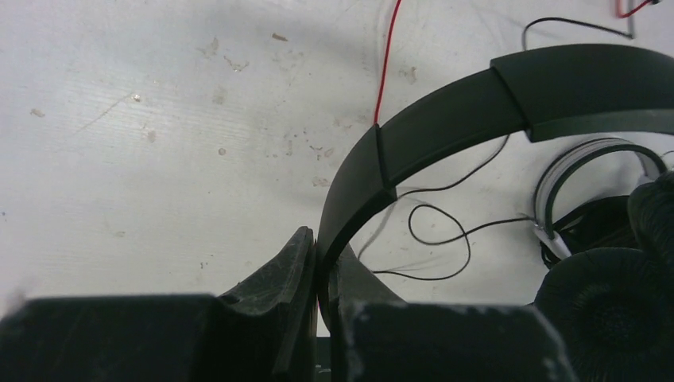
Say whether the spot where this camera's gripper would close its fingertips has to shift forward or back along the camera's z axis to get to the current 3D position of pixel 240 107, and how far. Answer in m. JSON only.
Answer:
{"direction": "forward", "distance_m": 0.147}

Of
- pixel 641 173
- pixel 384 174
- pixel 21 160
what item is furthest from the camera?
pixel 641 173

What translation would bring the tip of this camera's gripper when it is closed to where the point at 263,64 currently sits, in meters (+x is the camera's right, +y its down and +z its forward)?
(-0.054, -0.125, 0.136)

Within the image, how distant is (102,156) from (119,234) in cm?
8.0

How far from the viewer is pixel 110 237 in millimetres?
323

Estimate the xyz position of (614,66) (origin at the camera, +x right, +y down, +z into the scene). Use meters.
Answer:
(0.060, -0.028, 0.073)

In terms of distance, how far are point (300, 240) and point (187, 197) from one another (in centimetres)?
23.8

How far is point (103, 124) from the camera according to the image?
10.83 inches

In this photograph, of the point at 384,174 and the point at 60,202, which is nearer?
the point at 384,174

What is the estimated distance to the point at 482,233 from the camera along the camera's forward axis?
452mm

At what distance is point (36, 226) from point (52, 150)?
7.7 centimetres

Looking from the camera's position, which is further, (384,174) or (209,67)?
(209,67)

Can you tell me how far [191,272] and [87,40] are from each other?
229 mm

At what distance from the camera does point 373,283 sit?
0.279ft

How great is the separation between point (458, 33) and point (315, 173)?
18.6 centimetres

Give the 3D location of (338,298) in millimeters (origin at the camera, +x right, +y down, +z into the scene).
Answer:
(1, 23, 76)

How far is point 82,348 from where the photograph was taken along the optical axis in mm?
31

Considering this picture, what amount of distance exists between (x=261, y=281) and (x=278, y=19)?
0.810 ft

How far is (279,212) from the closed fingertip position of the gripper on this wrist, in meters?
0.21

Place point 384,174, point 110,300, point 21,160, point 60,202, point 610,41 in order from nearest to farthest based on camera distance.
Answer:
point 110,300
point 384,174
point 21,160
point 60,202
point 610,41

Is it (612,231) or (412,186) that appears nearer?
(412,186)

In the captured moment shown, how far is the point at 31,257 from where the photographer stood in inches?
12.30

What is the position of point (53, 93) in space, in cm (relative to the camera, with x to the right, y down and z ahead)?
(-21.2, -7.7, 25.6)

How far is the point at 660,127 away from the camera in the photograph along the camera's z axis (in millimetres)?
68

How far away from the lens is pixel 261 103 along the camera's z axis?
0.984ft

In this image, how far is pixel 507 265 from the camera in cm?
49.7

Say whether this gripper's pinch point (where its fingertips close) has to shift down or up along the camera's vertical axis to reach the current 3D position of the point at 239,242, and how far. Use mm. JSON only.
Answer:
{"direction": "down", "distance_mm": 33}
